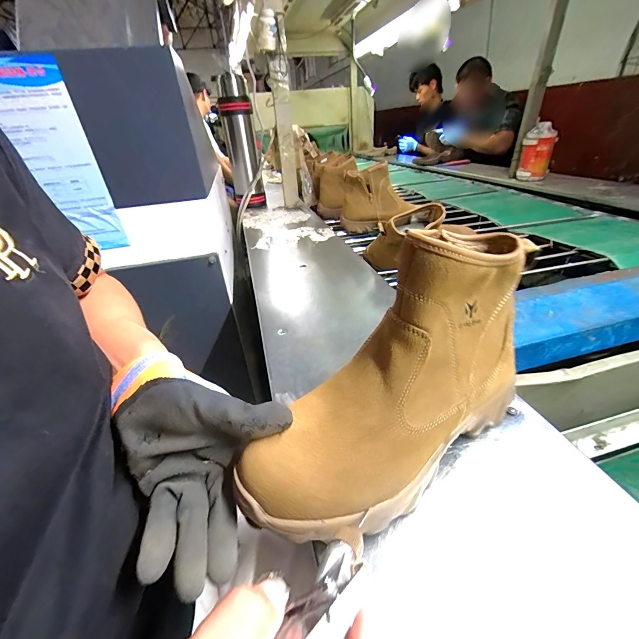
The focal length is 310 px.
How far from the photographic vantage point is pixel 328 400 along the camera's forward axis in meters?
0.243

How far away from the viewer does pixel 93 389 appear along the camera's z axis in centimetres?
21.5

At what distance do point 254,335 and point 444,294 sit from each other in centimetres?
60.6

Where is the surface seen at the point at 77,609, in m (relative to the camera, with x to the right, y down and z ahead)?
(-0.135, 0.162, 0.175)

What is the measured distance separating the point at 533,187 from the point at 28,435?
1451 millimetres

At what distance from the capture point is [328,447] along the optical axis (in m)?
0.215

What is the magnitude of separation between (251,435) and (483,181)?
5.189 feet

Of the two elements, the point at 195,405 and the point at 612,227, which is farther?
the point at 612,227

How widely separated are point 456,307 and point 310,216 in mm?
920

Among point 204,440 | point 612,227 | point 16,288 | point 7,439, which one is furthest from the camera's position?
point 612,227

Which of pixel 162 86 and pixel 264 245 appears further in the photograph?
pixel 264 245

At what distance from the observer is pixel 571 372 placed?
0.420m

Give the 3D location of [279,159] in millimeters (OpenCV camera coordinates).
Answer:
(-144, -580, 1141)

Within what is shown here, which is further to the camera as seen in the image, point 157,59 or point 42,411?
point 157,59

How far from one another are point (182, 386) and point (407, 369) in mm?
163

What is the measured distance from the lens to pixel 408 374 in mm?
225

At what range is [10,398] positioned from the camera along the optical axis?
16.5 centimetres

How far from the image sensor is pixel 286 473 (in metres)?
0.207

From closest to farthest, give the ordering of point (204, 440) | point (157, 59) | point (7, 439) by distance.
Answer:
point (7, 439) → point (204, 440) → point (157, 59)

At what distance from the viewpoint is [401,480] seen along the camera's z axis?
0.720 ft

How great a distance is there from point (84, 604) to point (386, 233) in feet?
2.081

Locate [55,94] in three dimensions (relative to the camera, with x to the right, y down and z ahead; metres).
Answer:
(-0.428, -0.364, 0.509)

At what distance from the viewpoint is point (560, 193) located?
102.2cm
